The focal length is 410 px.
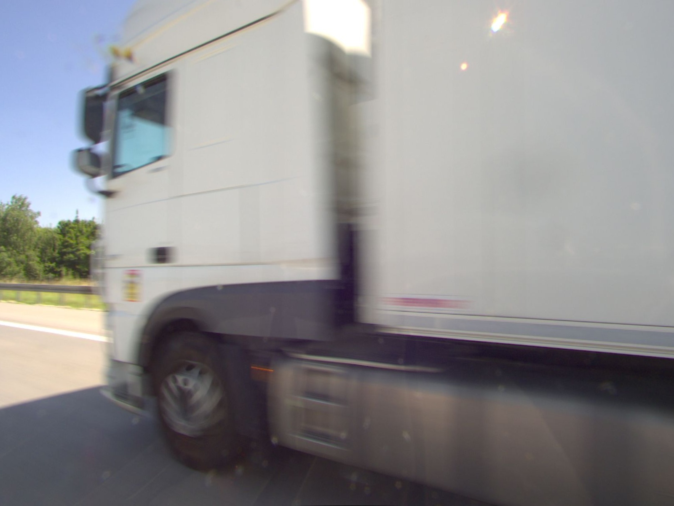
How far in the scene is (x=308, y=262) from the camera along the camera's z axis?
2434mm

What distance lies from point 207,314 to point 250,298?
0.44 m

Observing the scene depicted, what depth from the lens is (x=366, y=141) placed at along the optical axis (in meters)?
2.25

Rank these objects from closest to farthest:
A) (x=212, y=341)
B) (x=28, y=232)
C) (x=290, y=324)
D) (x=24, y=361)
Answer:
(x=290, y=324), (x=212, y=341), (x=24, y=361), (x=28, y=232)

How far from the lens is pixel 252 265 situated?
2.66 meters

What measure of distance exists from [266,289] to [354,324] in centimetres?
69

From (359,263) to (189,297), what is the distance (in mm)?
1428

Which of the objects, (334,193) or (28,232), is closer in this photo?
(334,193)

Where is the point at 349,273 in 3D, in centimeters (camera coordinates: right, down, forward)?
(7, 11, 227)

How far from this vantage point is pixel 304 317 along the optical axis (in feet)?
7.74

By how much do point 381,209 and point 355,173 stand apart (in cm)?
26

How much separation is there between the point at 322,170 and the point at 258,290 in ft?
2.73

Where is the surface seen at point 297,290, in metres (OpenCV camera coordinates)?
(-0.23, 0.21, 2.45)

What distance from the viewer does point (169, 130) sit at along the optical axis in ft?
9.38

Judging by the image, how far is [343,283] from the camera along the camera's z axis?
227 cm

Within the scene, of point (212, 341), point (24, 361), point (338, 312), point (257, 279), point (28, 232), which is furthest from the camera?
point (28, 232)

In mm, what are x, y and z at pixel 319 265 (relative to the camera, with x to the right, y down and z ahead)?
(-98, 68, 2386)

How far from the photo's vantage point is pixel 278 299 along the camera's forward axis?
2.52 m

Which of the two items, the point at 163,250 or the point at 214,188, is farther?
the point at 163,250

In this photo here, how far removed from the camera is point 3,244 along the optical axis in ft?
187

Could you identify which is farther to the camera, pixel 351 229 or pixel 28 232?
pixel 28 232

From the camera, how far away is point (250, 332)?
264 centimetres

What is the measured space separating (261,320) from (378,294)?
81cm
